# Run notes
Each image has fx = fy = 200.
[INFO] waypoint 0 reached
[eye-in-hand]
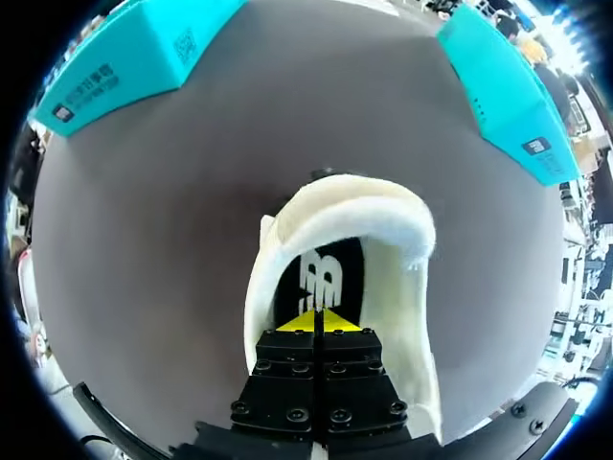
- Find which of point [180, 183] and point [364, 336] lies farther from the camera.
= point [180, 183]
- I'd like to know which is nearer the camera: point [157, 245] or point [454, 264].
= point [157, 245]
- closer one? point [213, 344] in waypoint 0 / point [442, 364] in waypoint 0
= point [213, 344] in waypoint 0
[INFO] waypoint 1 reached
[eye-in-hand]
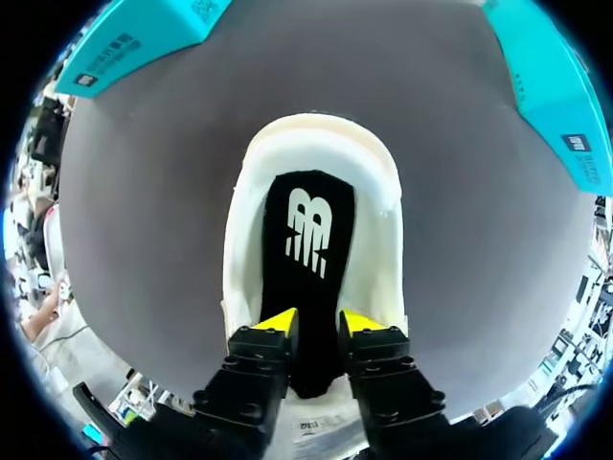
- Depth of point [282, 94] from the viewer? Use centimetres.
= 14.4
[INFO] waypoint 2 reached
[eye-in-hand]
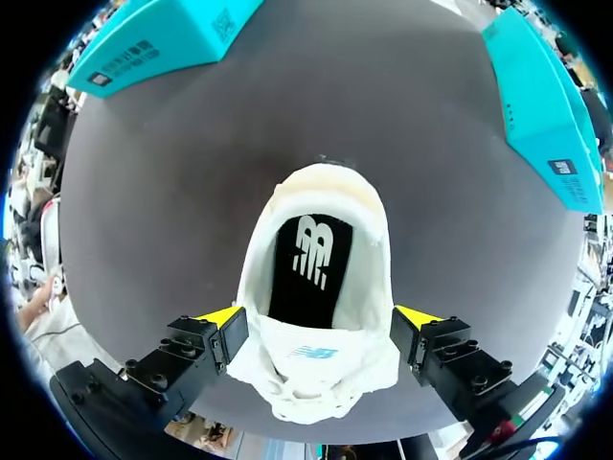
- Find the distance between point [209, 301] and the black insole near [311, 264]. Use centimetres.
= 14.5
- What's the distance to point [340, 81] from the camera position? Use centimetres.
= 17.0
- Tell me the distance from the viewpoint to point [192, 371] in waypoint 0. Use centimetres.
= 14.2
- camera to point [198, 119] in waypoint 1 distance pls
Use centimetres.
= 14.9
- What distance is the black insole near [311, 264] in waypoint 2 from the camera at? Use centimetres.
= 15.8
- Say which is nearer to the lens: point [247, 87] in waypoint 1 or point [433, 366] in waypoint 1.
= point [247, 87] in waypoint 1
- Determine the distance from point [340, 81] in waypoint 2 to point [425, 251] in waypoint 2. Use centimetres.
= 20.8
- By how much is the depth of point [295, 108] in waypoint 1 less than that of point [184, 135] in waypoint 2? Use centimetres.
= 2.8
